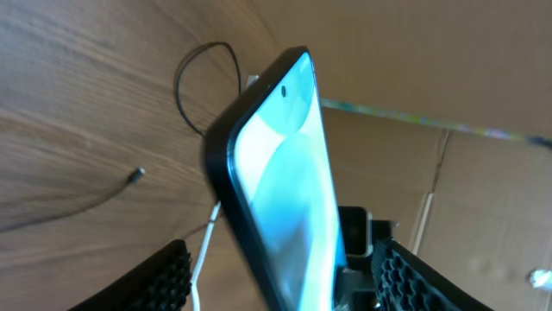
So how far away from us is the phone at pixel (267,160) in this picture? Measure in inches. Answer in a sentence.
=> The phone at pixel (267,160) sits about 2.8 in away.
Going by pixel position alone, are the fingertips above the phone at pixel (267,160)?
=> No.
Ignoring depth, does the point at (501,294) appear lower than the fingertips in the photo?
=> Yes.
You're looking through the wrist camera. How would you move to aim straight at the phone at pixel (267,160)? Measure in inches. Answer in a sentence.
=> 0.1 in to the left and 1.6 in up should do it.
